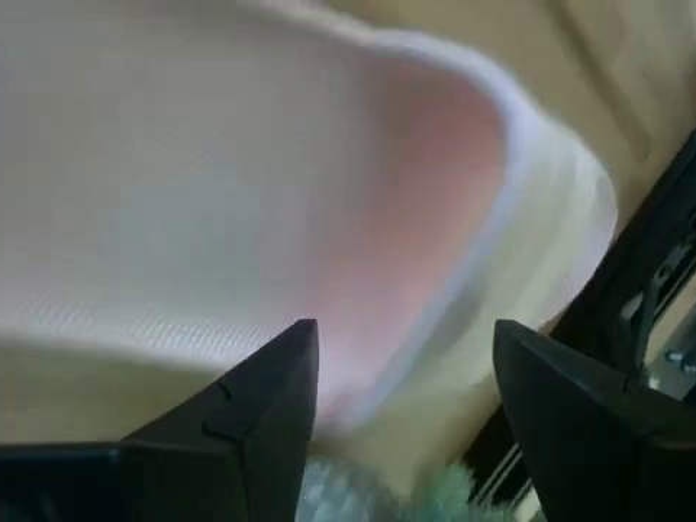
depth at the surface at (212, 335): 149 mm
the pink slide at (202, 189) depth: 127 mm
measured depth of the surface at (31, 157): 105 mm
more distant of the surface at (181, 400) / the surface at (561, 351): the surface at (181, 400)
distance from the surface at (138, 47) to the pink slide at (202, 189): 36 mm
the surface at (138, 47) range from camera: 105 mm
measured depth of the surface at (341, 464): 221 mm
